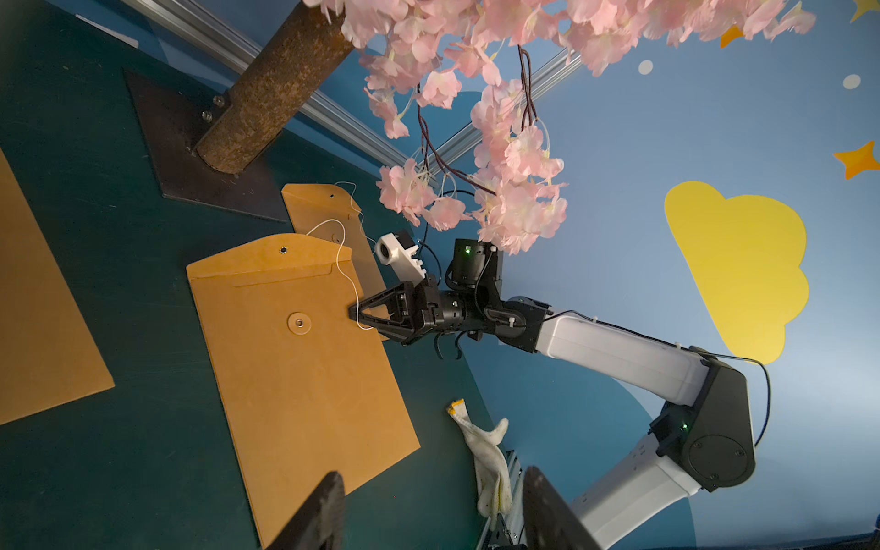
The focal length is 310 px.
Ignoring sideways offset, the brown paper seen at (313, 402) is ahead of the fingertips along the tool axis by 19.7 centimetres.
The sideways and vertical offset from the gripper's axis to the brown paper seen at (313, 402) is 13.5 centimetres left and 16.4 centimetres down.
